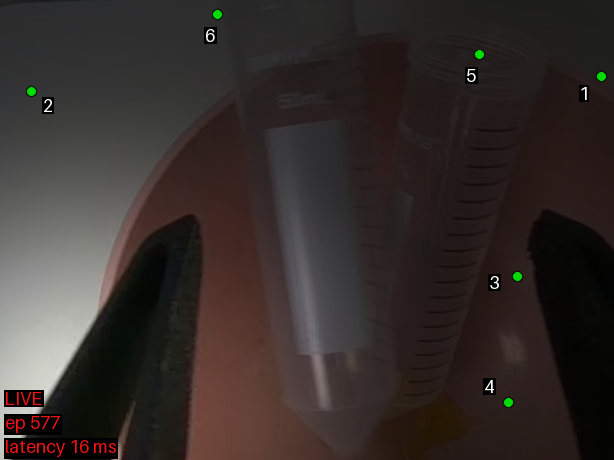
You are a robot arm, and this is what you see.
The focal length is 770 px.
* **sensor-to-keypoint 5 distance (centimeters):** 18.3
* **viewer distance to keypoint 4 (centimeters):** 22.7
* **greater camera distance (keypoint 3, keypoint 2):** keypoint 2
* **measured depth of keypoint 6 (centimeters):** 28.6
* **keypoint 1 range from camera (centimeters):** 26.6
